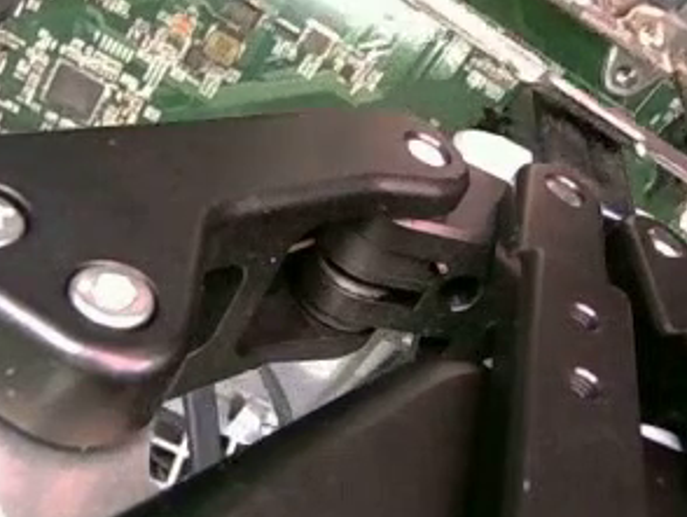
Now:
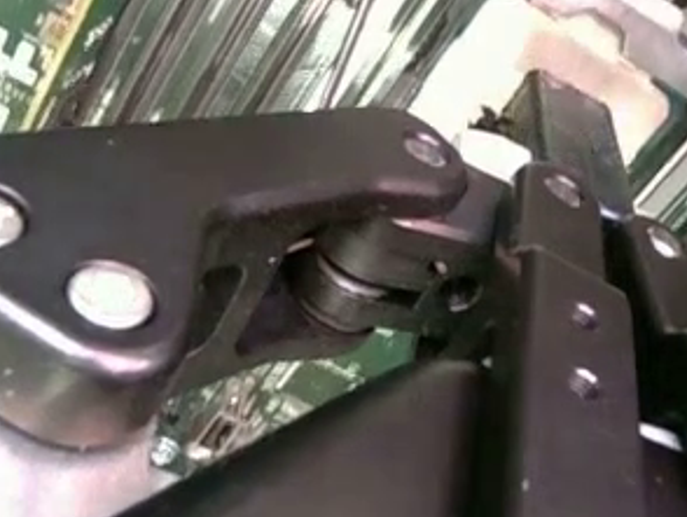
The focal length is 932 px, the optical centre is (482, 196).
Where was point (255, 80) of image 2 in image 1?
out of view
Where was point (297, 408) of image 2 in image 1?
hidden
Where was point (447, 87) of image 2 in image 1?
out of view
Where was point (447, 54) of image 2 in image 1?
out of view
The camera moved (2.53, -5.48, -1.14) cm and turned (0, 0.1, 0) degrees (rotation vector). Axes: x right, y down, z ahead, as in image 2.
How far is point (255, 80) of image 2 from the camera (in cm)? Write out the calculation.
Same point in image 1: out of view, so can't triangulate
Estimated depth ≈ 18.4 cm
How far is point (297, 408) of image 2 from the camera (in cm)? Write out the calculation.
Same point in image 1: hidden, so can't triangulate
Estimated depth ≈ 23.4 cm
